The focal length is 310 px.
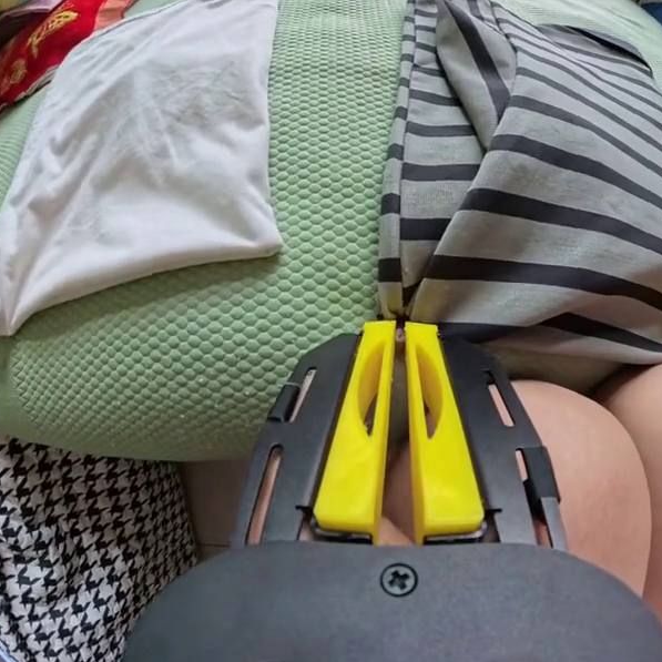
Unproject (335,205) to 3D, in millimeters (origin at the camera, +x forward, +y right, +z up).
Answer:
(209, 1, 87)

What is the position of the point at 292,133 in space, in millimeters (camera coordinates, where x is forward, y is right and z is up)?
(220, -37, 153)

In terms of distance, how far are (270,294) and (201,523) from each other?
2.410ft

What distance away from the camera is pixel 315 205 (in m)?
0.21

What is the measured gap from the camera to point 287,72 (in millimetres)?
229

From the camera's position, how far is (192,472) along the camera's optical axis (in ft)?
2.24

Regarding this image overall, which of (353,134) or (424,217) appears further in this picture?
(353,134)

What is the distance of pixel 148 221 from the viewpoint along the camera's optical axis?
206mm

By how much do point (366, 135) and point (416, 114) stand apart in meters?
0.04

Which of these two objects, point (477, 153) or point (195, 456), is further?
point (195, 456)

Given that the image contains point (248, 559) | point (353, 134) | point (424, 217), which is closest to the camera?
point (248, 559)

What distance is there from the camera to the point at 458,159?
0.19 meters

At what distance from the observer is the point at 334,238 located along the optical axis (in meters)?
0.20

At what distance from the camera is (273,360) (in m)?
0.20

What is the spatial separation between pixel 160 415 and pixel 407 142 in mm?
262

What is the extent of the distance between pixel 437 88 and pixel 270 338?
0.24 m

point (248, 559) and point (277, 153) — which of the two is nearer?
point (248, 559)

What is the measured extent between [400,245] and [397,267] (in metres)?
0.01

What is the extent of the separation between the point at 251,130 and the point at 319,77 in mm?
90

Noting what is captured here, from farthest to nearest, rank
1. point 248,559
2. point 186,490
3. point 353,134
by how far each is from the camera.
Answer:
point 186,490
point 353,134
point 248,559

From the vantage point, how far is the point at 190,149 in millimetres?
210

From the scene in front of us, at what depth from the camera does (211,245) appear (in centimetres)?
19.6

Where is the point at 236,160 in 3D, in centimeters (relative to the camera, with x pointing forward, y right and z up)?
(20.2, -7.1, 11.9)
